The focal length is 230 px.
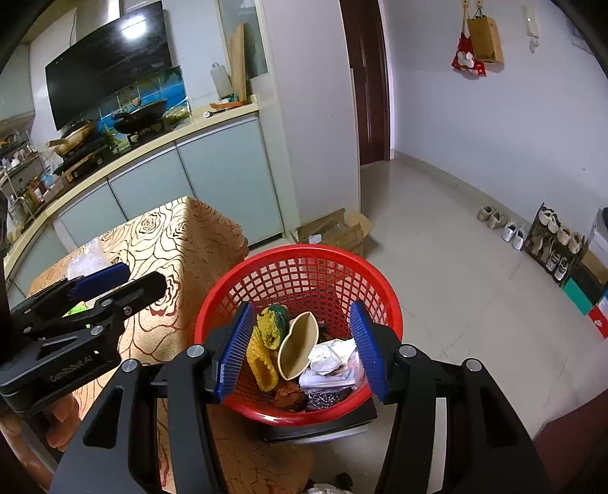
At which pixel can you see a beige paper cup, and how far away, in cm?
[296,350], 28.4 cm

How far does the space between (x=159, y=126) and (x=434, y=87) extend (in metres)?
1.891

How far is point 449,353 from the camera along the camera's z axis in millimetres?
719

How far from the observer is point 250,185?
108.5 cm

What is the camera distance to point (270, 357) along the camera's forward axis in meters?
0.265

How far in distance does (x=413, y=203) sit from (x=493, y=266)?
711 millimetres

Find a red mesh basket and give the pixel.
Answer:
(304,262)

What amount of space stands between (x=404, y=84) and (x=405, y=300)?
1.774 m

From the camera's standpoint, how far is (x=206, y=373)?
0.069 meters

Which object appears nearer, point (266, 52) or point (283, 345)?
point (283, 345)

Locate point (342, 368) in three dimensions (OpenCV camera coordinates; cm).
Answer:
(4.2, 12.3, 21.8)

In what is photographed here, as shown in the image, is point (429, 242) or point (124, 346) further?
point (429, 242)

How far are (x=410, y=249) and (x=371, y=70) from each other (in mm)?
1551

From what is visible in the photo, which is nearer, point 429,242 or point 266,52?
point 266,52

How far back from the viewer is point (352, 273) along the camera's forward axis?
0.885 ft

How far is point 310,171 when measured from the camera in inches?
34.68

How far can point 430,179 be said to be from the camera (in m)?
1.703

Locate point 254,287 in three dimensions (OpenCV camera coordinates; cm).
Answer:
(-6.0, 4.7, 29.1)

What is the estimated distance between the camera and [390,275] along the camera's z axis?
3.484 feet
